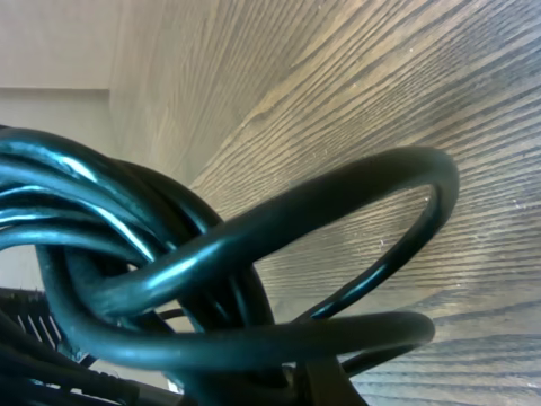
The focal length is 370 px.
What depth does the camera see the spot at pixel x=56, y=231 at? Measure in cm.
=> The spot at pixel x=56, y=231 sits about 8.5 cm away.
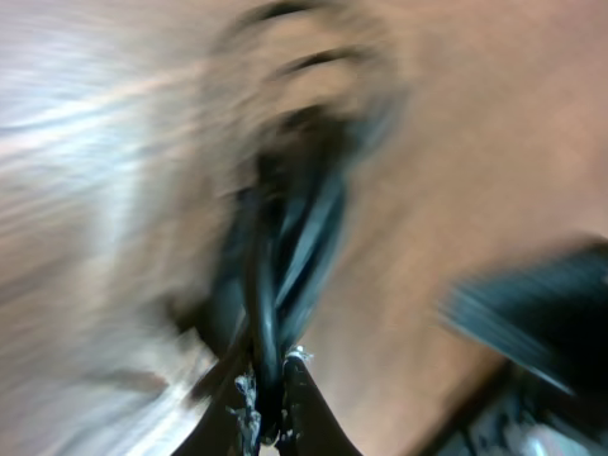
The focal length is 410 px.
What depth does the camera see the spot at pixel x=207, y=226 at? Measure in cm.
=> The spot at pixel x=207, y=226 sits about 26.3 cm away.
